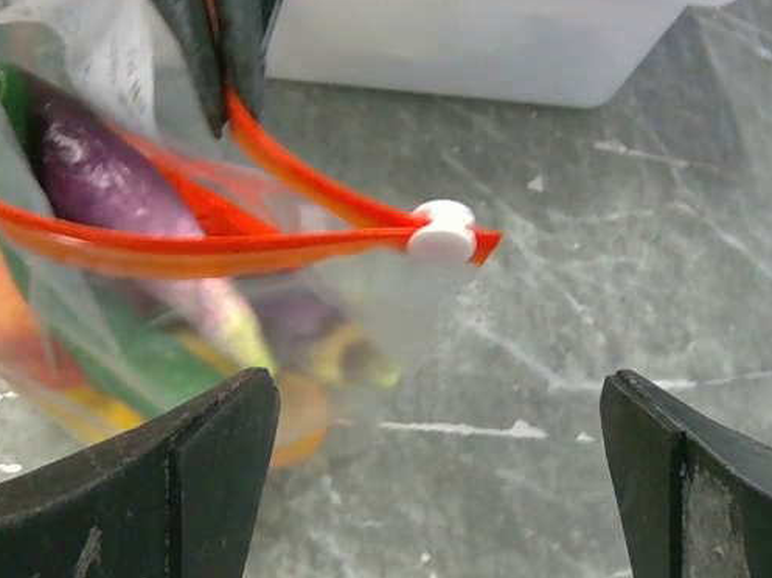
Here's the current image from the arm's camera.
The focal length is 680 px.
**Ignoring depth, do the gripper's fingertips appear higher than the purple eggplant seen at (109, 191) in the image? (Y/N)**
N

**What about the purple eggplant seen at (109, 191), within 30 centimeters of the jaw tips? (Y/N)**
Y

